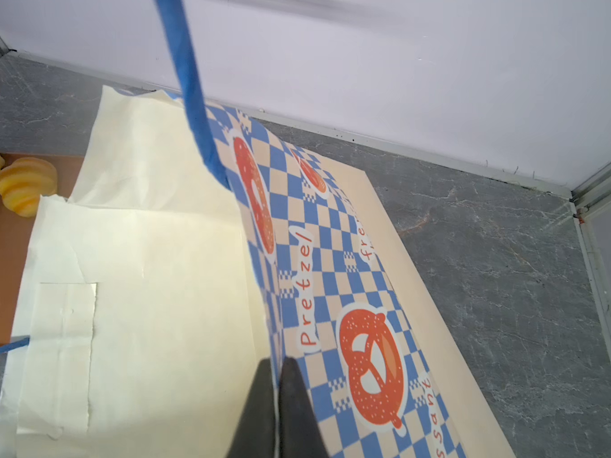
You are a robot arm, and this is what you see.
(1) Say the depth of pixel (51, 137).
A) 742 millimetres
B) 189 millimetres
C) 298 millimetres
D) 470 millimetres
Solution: D)
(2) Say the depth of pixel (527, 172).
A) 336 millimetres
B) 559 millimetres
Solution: B)
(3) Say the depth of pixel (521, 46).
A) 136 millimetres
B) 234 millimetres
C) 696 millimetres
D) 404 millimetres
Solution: D)
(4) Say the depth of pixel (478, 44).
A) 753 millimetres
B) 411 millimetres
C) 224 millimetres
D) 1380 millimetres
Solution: B)
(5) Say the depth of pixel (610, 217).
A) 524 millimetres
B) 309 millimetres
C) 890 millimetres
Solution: A)
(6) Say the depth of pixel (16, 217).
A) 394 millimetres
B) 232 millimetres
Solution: A)
